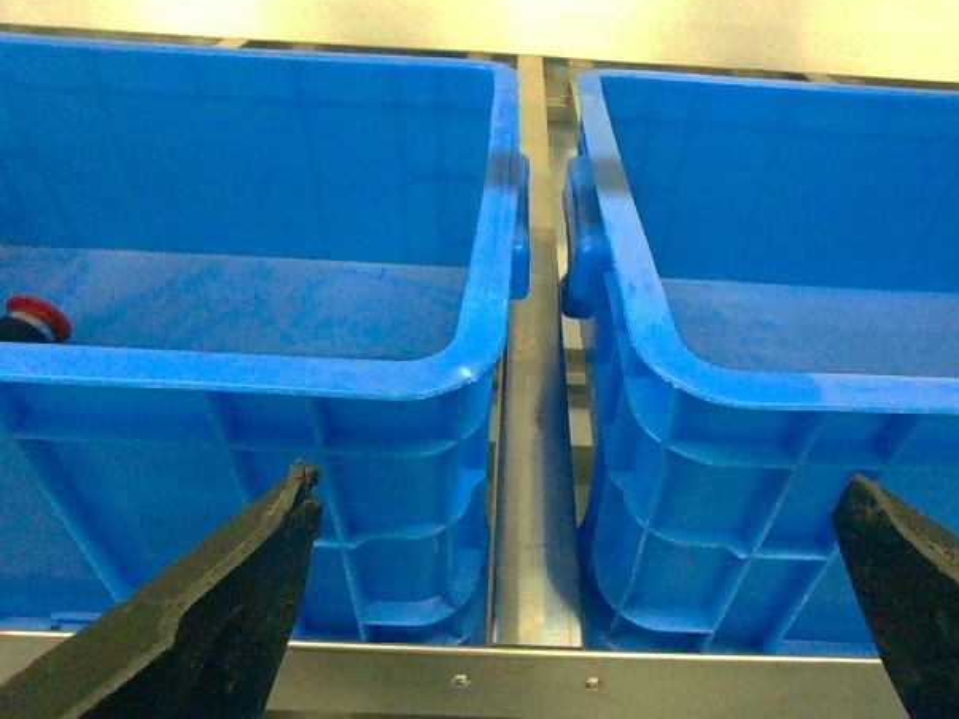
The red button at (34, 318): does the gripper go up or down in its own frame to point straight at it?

The gripper should go down.

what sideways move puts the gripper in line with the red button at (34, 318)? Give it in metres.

0.313 m left, roughly.

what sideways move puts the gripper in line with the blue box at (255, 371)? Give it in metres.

0.081 m left, roughly.

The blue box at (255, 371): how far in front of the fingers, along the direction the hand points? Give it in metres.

Estimated 0.067 m.

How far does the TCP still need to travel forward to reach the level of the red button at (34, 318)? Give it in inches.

It's 10.6 in.

